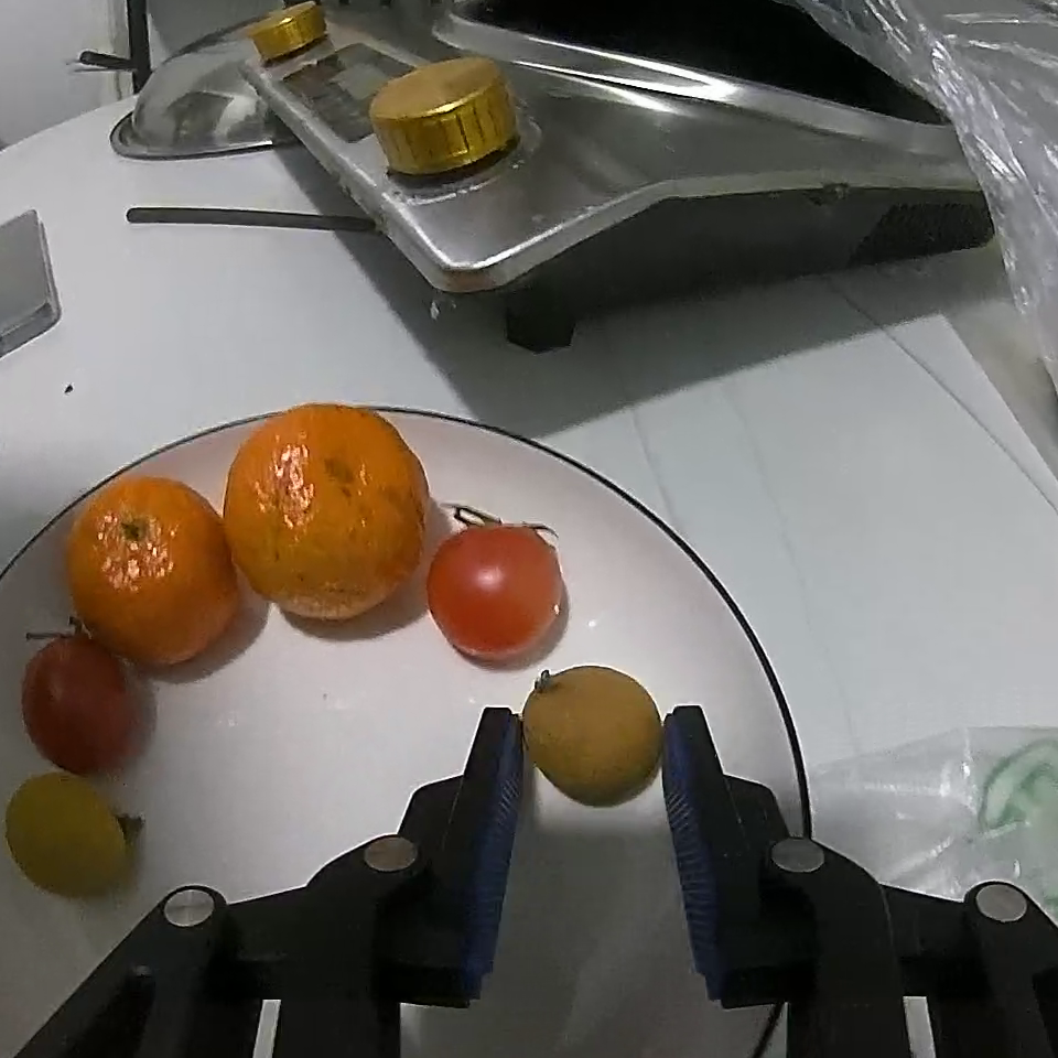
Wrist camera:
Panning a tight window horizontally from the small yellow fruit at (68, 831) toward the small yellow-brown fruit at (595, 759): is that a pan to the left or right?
right

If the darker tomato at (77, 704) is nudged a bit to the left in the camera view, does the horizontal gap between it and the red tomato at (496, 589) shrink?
no

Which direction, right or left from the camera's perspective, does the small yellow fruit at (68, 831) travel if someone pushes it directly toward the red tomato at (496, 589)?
right

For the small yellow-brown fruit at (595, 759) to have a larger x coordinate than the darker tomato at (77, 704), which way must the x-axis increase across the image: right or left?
right

